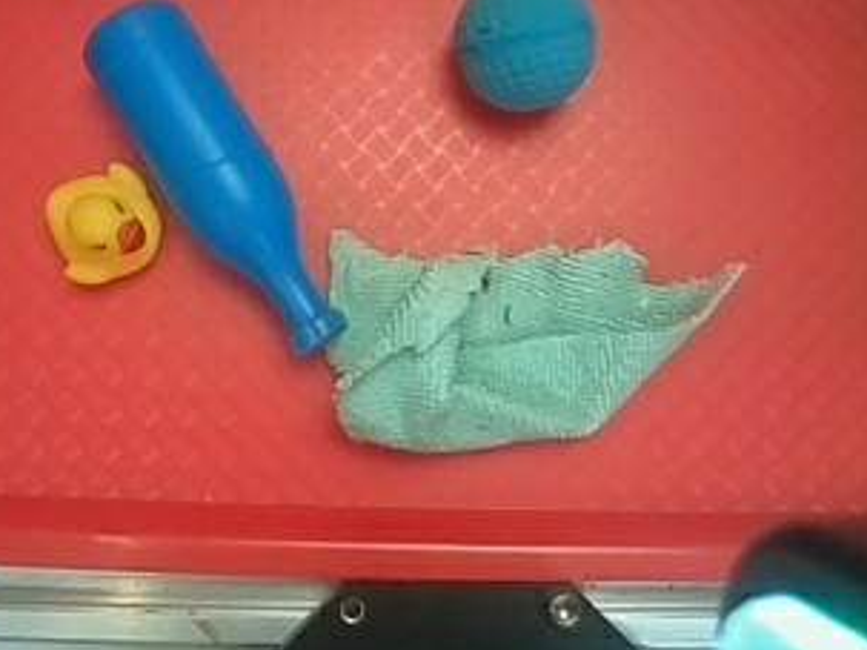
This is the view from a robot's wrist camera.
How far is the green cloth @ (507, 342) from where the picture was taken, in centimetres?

27.9cm

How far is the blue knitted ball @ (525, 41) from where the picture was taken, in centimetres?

26.9cm

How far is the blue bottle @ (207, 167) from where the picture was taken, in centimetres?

26.9cm

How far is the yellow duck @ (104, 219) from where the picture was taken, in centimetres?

28.2cm

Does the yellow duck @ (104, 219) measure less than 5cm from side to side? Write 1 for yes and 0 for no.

1

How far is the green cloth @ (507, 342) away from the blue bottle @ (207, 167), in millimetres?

101mm

